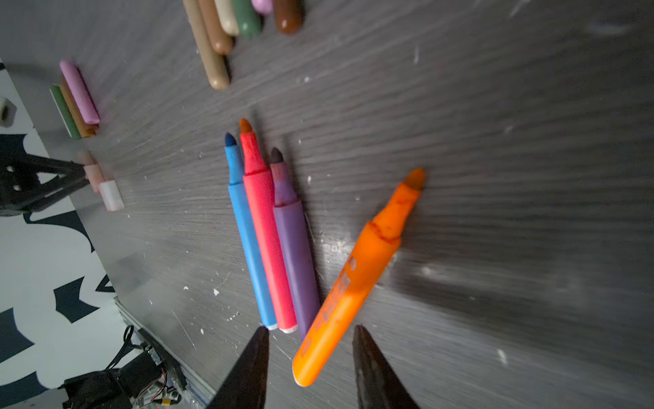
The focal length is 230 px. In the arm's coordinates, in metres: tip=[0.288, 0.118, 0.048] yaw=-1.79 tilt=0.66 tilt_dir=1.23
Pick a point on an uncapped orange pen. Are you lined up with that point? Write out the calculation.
Uncapped orange pen: pixel (356, 276)
Going straight down, the gripper lands at: (326, 318)
Gap right in the image ≈ 0.010 m
Gap up in the image ≈ 0.023 m
Image right, in the arm's axes = (cos(yaw), sin(yaw)) = (cos(-1.79), sin(-1.79)) = (-0.217, -0.976)
Image up, in the arm's axes = (-sin(yaw), cos(yaw)) = (0.976, -0.217)
Move = gap right * image right + gap up * image up = 0.010 * (-0.217, -0.976) + 0.023 * (0.976, -0.217) = (0.020, -0.015) m
Goal = tip + move = (0.288, 0.118) + (0.020, -0.015) = (0.308, 0.103) m
Length of the move = sqrt(0.020^2 + (-0.015)^2) = 0.025 m
Lined up (within 0.02 m)? 0.025 >= 0.02, so no
